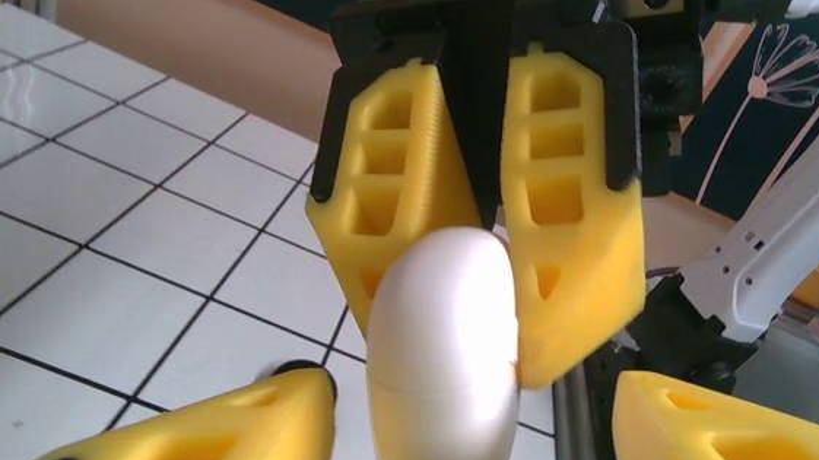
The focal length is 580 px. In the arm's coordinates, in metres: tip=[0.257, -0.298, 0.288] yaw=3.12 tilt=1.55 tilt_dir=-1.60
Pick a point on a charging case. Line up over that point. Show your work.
Charging case: at (445, 390)
Going straight down, the gripper lands at: (473, 399)
Offset right in the picture: about -0.008 m
Offset up in the picture: about -0.009 m
Picture right, in the arm's axes = (cos(yaw), sin(yaw)) = (cos(3.12), sin(3.12)) = (-1.000, 0.022)
Picture up, in the arm's axes = (-sin(yaw), cos(yaw)) = (-0.022, -1.000)
Move = offset right * picture right + offset up * picture up = -0.008 * (-1.000, 0.022) + (-0.009) * (-0.022, -1.000) = (0.008, 0.009) m
Goal = tip + move = (0.257, -0.298) + (0.008, 0.009) = (0.265, -0.289) m
Distance to move = sqrt(0.008^2 + 0.009^2) = 0.012 m
Lined up already (within 0.02 m)? 0.012 < 0.02, so yes
